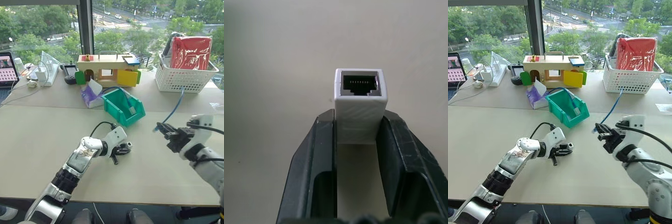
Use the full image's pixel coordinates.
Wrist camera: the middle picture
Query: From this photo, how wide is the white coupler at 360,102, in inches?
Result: About 0.8 inches.
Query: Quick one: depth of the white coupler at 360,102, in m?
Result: About 0.076 meters.
